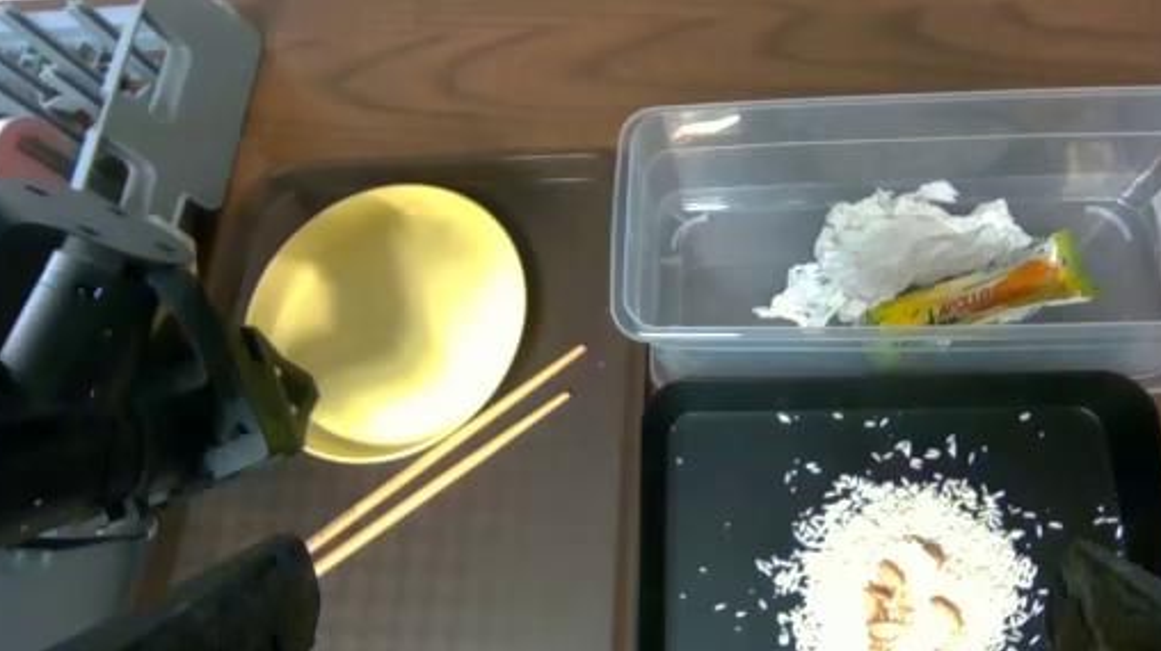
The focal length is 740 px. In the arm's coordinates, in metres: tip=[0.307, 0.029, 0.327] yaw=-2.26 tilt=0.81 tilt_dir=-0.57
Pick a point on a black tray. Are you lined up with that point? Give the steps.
Black tray: at (1077, 457)
Going straight down, the gripper lands at: (749, 616)
Offset right in the picture ≈ 0.185 m
Offset up in the picture ≈ 0.082 m
Picture right, in the arm's axes = (cos(yaw), sin(yaw)) = (cos(-2.26), sin(-2.26)) = (-0.636, -0.772)
Picture up, in the arm's axes = (-sin(yaw), cos(yaw)) = (0.772, -0.636)
Move = offset right · picture right + offset up · picture up = 0.185 · (-0.636, -0.772) + 0.082 · (0.772, -0.636) = (-0.054, -0.195) m
Goal = tip + move = (0.307, 0.029) + (-0.054, -0.195) = (0.253, -0.166) m
Distance to move = √((-0.054)² + (-0.195)²) = 0.202 m
Lined up (within 0.02 m)? 0.202 ≥ 0.02, so no
